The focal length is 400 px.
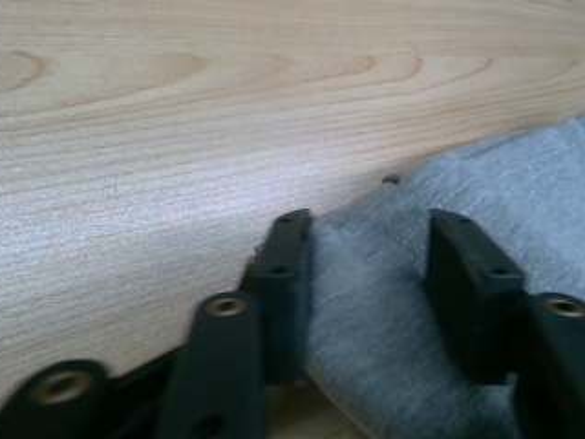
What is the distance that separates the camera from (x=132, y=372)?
0.213ft

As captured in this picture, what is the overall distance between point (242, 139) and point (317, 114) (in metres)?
0.036

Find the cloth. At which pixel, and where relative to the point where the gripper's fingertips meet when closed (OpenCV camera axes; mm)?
[582,211], offset (106, -11, 49)

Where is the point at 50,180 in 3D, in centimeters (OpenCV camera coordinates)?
(-6.7, -1.1, 11.8)

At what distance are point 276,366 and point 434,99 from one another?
16.9 centimetres

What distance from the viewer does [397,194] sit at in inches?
4.87

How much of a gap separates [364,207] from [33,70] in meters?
0.109

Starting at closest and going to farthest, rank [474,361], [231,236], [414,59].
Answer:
1. [474,361]
2. [231,236]
3. [414,59]

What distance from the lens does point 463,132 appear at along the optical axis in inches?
7.79

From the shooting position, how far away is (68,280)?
110 mm

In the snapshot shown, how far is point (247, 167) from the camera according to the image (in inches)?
5.62

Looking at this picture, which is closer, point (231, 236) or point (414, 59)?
point (231, 236)

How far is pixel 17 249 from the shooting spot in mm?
109

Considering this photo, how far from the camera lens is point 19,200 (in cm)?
11.3

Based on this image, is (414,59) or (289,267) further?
(414,59)

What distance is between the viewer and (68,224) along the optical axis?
11.5cm

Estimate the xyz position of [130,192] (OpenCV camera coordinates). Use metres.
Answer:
(-0.048, -0.008, 0.125)

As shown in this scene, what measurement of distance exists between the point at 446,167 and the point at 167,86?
0.100 meters
